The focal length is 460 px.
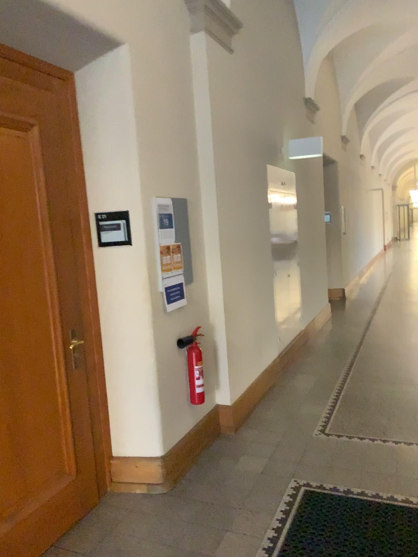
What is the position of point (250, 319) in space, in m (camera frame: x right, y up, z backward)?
(0.38, -0.43, -4.17)

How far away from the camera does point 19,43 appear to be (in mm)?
2279

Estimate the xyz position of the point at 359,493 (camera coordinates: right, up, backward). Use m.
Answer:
(0.87, -1.28, -2.67)

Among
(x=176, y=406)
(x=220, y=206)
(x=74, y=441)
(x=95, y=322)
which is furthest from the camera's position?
(x=220, y=206)

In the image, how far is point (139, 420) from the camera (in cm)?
288

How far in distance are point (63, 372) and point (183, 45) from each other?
94.2 inches

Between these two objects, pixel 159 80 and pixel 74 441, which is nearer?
pixel 74 441

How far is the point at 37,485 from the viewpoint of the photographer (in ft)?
7.70

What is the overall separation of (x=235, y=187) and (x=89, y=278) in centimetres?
167

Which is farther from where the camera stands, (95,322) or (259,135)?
(259,135)

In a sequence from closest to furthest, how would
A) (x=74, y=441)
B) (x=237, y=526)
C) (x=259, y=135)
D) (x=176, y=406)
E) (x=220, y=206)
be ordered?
1. (x=237, y=526)
2. (x=74, y=441)
3. (x=176, y=406)
4. (x=220, y=206)
5. (x=259, y=135)

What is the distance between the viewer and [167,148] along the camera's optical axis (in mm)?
3111

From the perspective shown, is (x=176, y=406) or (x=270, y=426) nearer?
(x=176, y=406)

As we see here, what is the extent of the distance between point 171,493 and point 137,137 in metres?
2.16

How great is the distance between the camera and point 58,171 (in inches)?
101

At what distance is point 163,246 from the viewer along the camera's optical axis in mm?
3002

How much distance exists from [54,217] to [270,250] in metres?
2.81

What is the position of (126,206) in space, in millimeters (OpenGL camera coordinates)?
(-489, 393, -2762)

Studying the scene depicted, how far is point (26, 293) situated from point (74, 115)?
3.65 feet

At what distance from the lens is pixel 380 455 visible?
3.08 m

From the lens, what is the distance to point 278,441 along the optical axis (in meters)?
3.38

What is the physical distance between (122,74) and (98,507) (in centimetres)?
254

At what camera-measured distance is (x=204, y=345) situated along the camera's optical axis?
3572mm
